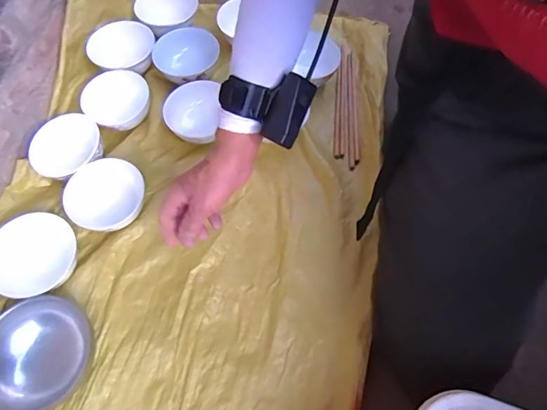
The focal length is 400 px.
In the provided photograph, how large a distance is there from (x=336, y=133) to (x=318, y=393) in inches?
15.87

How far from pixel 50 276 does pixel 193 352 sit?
21.9 cm

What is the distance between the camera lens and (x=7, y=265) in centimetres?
53.3

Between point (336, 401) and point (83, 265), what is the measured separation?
1.274 ft

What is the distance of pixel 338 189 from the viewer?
635 mm

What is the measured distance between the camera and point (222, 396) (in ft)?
1.656

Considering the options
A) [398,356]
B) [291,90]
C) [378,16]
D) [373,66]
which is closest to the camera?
[291,90]

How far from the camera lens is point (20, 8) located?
0.587 meters

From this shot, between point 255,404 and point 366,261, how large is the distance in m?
0.237

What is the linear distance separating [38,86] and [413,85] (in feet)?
1.886

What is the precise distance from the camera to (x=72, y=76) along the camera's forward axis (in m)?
0.698

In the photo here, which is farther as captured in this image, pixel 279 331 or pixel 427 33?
pixel 279 331

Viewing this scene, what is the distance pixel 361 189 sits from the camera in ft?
2.060

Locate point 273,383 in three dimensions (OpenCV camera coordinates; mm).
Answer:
(0, 226, 508)

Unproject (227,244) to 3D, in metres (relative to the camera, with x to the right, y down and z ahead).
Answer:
(-0.067, 0.058, 0.593)

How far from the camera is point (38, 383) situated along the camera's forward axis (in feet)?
1.548

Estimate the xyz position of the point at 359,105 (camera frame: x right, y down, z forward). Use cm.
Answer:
(15.0, -17.3, 70.2)

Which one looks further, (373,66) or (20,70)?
(373,66)

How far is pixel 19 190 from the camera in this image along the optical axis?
24.41 inches

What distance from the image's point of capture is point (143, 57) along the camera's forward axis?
27.17 inches

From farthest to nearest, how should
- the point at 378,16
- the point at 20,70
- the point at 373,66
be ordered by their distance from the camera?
the point at 378,16 > the point at 373,66 > the point at 20,70

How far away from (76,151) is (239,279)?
31.8 centimetres
